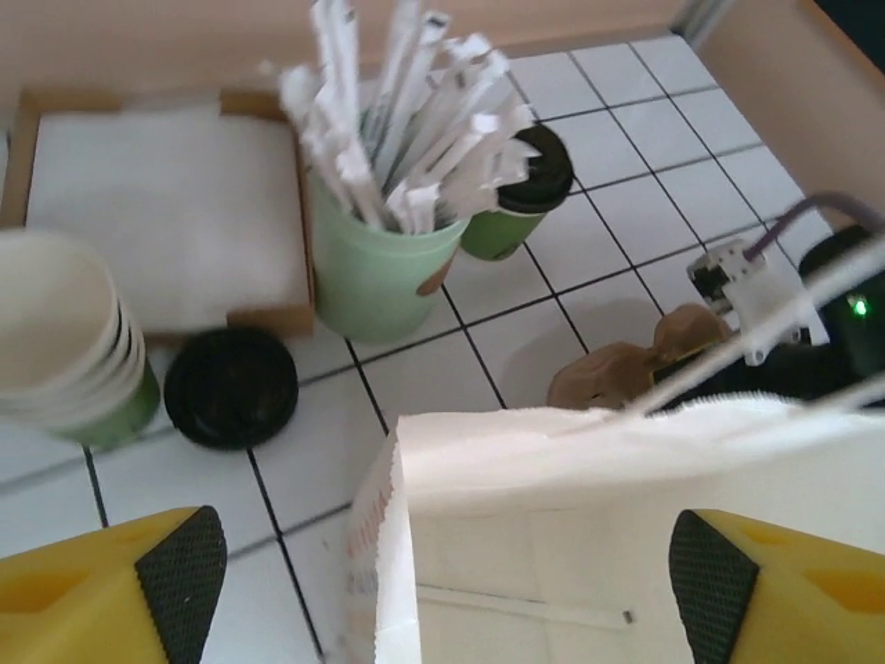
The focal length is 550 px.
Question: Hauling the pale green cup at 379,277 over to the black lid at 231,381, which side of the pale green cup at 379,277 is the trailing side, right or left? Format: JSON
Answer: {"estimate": "right"}

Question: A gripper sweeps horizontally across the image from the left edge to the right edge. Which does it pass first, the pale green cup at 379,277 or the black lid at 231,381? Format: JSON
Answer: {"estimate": "the black lid"}

